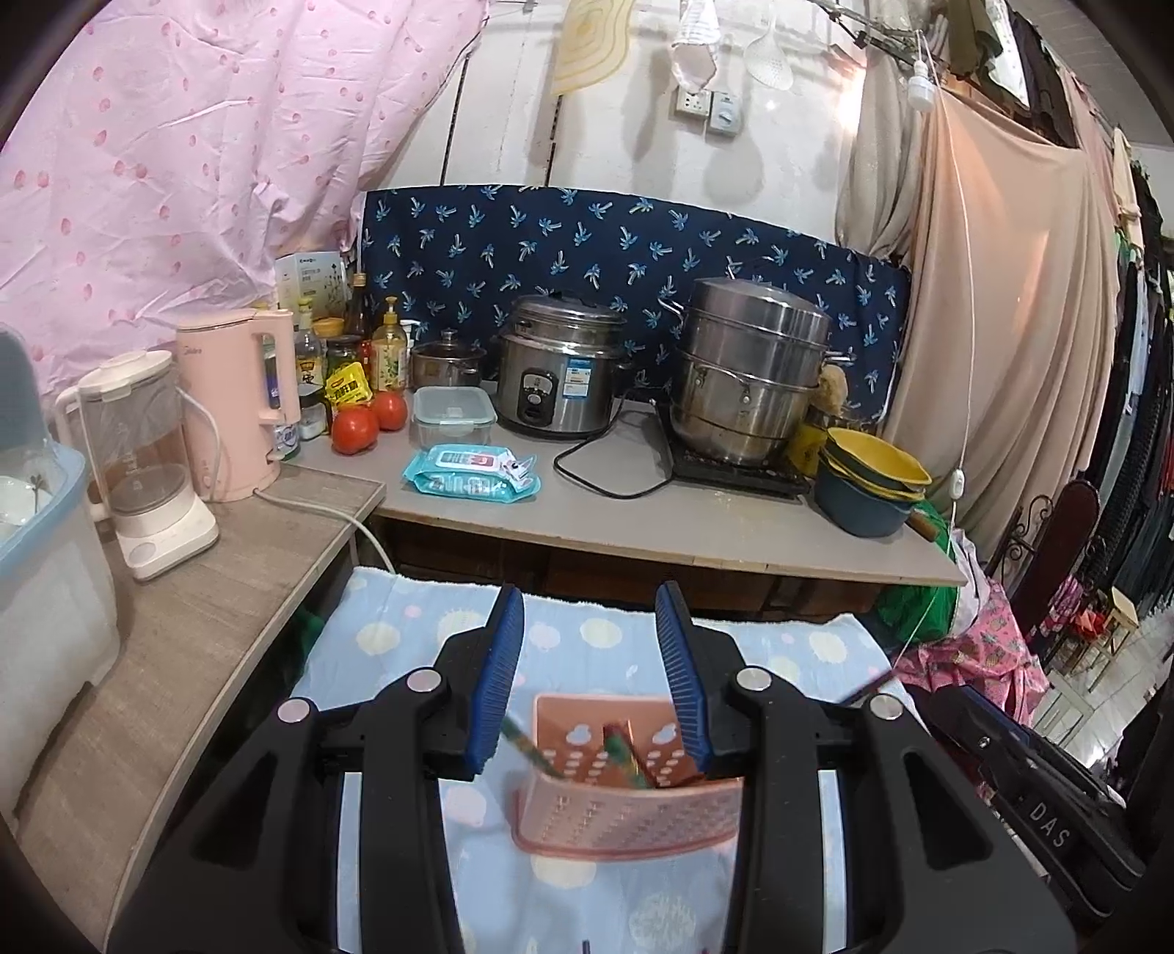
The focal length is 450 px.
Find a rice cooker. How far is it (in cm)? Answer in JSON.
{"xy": [564, 362], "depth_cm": 80.2}
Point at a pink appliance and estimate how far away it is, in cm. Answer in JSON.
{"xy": [221, 349], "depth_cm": 40.1}
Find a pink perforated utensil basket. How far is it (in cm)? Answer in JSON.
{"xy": [588, 813], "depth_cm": 20.6}
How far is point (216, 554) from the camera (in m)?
0.385
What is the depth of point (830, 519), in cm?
77.3
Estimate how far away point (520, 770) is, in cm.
31.2
